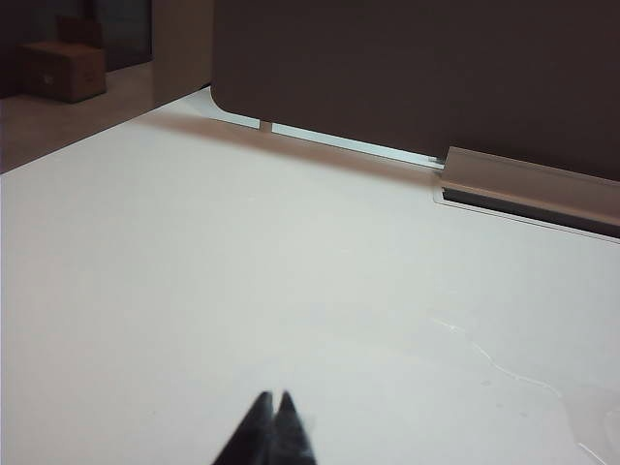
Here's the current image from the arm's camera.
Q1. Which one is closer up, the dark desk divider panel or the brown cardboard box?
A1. dark desk divider panel

